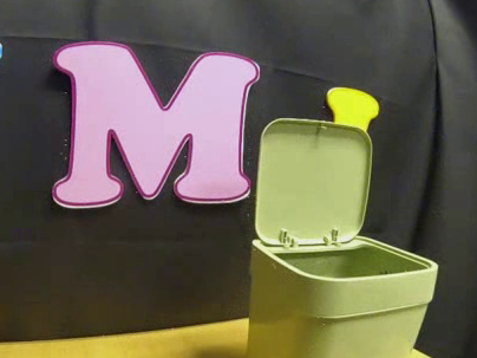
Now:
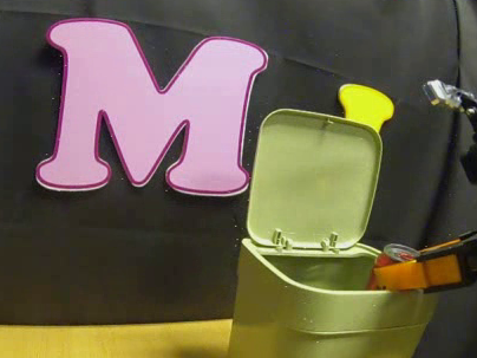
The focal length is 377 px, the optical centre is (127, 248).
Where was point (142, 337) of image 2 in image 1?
[162, 342]
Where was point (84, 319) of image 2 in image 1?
[105, 329]
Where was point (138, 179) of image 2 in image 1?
[149, 192]
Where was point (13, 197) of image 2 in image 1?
[32, 217]
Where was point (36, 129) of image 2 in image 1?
[48, 150]
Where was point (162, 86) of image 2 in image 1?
[164, 103]
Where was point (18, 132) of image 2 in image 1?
[31, 154]
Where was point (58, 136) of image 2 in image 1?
[71, 156]
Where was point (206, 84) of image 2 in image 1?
[204, 99]
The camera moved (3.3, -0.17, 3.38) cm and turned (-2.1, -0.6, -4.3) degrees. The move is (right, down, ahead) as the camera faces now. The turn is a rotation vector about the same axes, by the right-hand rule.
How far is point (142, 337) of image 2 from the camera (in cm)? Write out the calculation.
Match in image 1: (162, 342)
Lens distortion: too large to triangulate
Depth by eye ≈ 70.5 cm
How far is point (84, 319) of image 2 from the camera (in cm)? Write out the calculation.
Match in image 1: (105, 329)
Lens distortion: too large to triangulate
Depth by eye ≈ 70.5 cm
